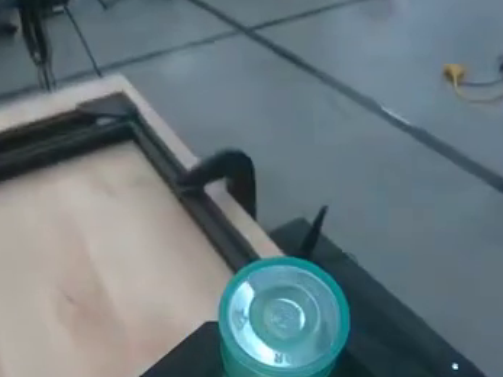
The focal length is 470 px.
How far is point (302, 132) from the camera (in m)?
2.047
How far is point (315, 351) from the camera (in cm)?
7.9
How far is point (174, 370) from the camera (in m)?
0.078
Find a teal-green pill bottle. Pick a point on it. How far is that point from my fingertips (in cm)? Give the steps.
Where the fingertips would meet: pixel (273, 337), depth ≈ 10.9 cm
Teal-green pill bottle: pixel (281, 303), depth ≈ 8.4 cm
Ahead = object depth - fingertip depth = 8.4 - 10.9 = -2.5 cm
Right of the fingertips ≈ -0.1 cm
Down from the fingertips ≈ -1.0 cm
Distance = √(ahead² + right² + down²) = √((-2.5)² + (-0.1)² + (-1.0)²) = 2.7 cm
